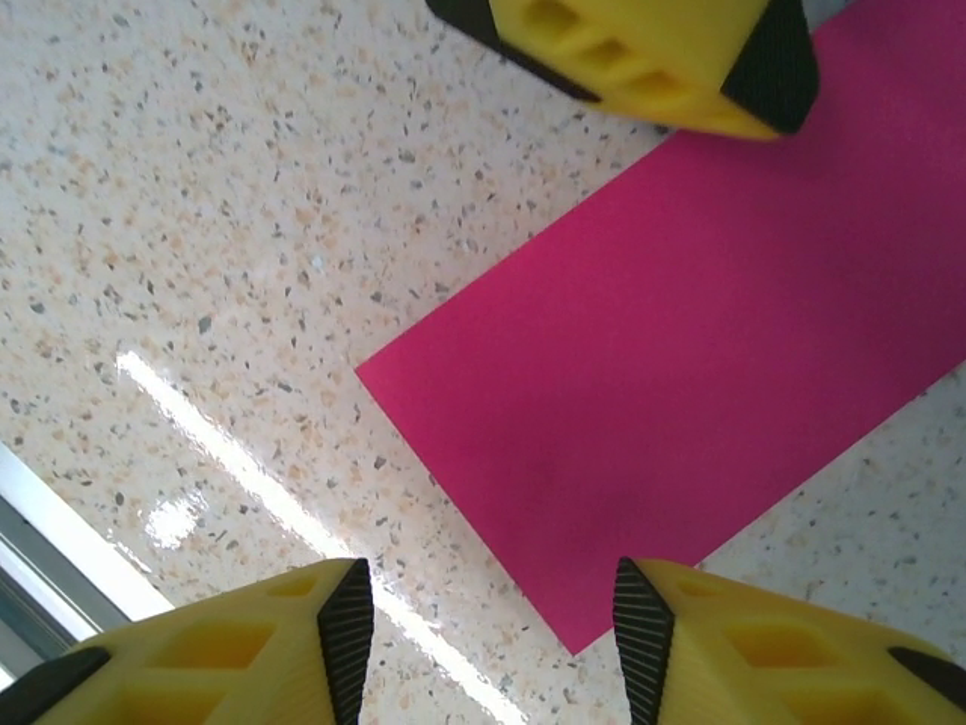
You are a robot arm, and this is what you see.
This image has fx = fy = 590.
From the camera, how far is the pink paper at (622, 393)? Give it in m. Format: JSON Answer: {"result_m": 0.161}
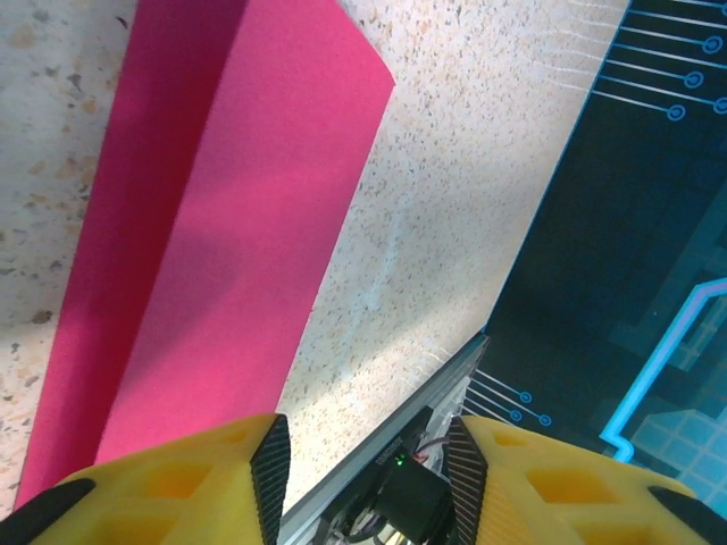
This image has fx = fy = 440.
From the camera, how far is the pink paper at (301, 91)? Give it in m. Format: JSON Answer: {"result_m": 0.126}
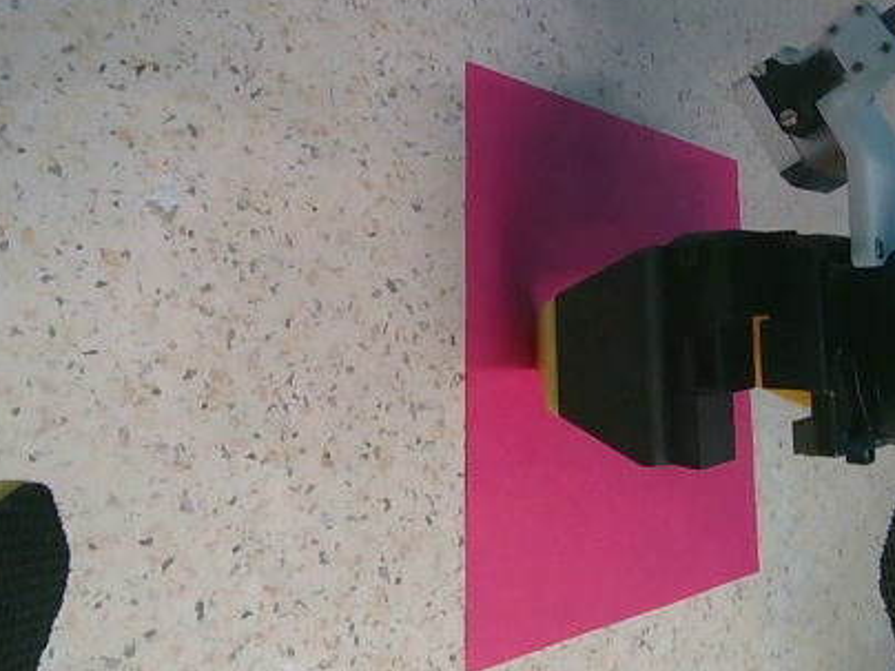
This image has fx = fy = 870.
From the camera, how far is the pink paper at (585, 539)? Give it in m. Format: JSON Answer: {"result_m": 0.301}
